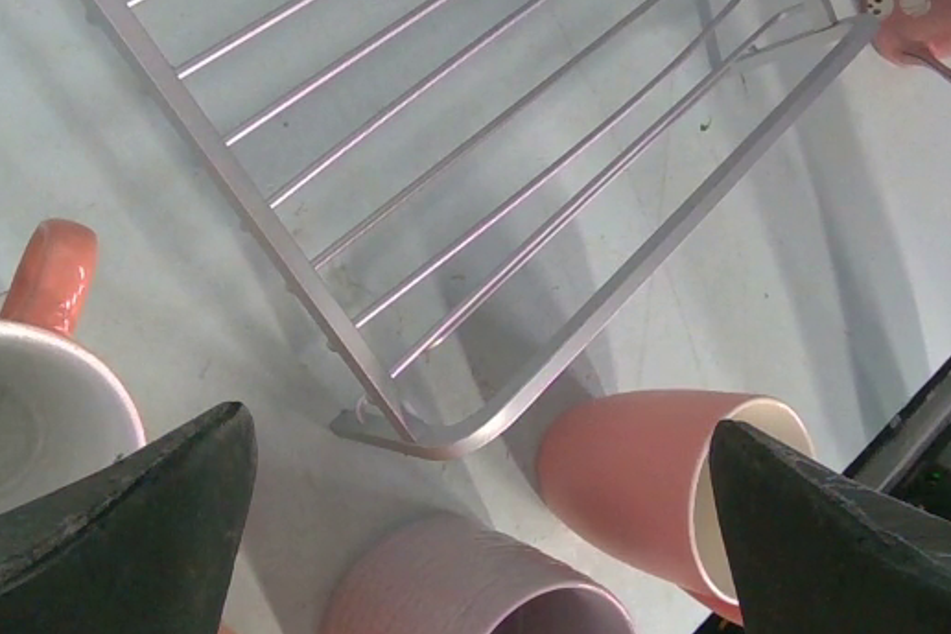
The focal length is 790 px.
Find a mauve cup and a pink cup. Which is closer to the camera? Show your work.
Mauve cup: at (452, 629), depth ≈ 26.2 cm
Pink cup: at (627, 448), depth ≈ 32.2 cm
Comparison: 26.2 < 32.2
Closer to the camera: mauve cup
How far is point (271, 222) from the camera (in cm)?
23.2
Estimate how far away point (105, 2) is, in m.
0.208
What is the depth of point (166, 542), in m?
0.110
